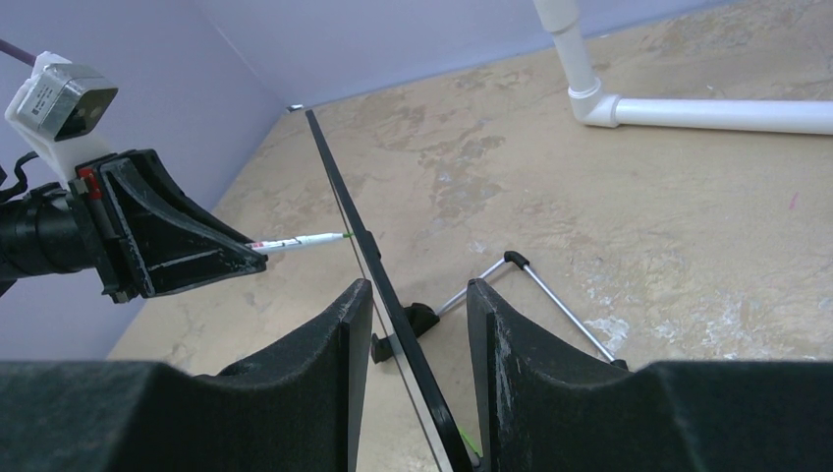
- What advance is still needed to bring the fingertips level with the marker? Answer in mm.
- 147 mm.
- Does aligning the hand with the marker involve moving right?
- No.
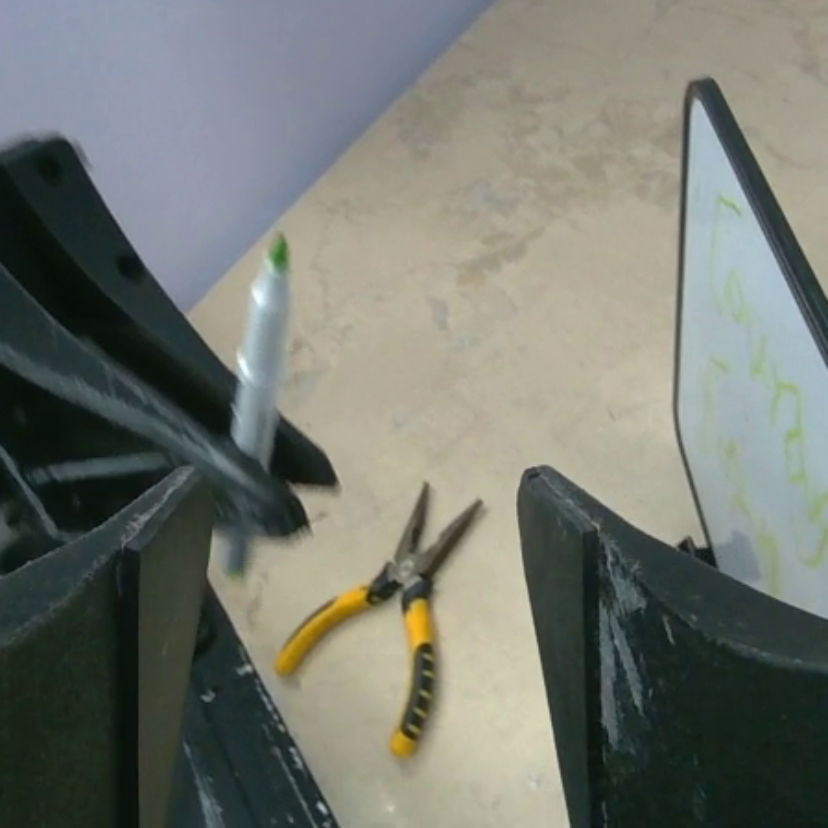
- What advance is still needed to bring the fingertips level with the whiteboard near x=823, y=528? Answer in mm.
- 36 mm.
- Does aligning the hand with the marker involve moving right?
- No.
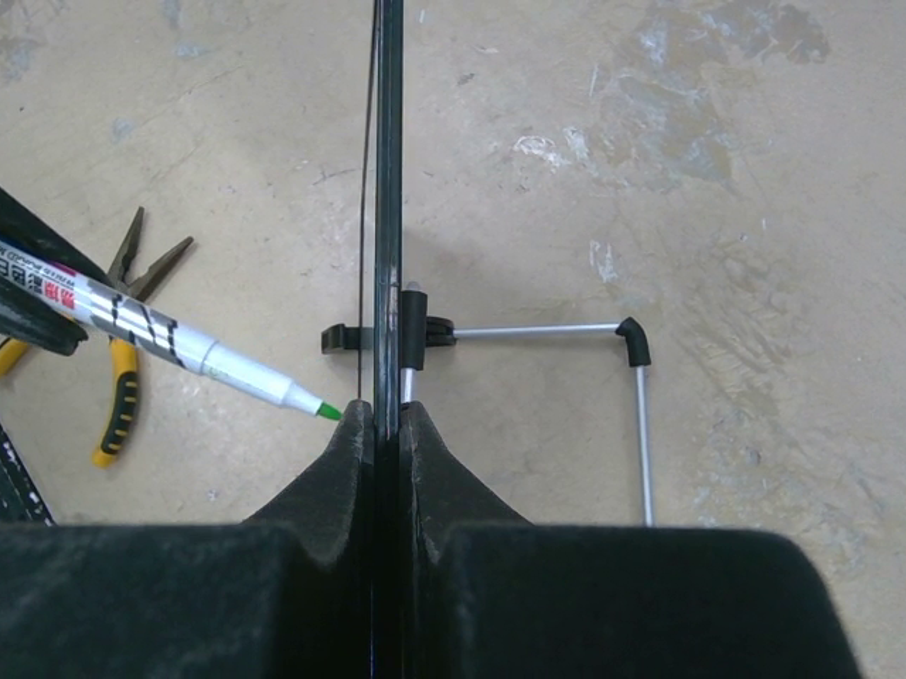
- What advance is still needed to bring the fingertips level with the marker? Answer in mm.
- 25 mm.
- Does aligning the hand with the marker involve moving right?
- No.
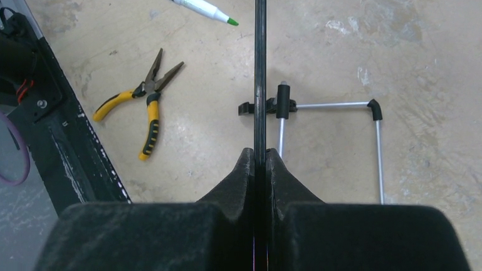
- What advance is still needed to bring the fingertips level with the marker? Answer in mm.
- 79 mm.
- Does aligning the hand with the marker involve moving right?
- No.
